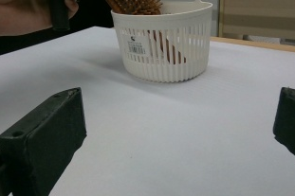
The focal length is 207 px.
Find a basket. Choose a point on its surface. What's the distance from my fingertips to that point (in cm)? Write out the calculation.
Where the fingertips would meet: pixel (177, 98), depth ≈ 11.2 cm
Basket: pixel (169, 49), depth ≈ 28.4 cm
Ahead = object depth - fingertip depth = 28.4 - 11.2 = 17.2 cm
Right of the fingertips ≈ 0.3 cm
Down from the fingertips ≈ -5.4 cm
Distance = √(ahead² + right² + down²) = √(17.2² + 0.3² + (-5.4)²) = 18.0 cm
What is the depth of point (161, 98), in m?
0.279
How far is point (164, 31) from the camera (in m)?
0.269
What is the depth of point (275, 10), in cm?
124.3
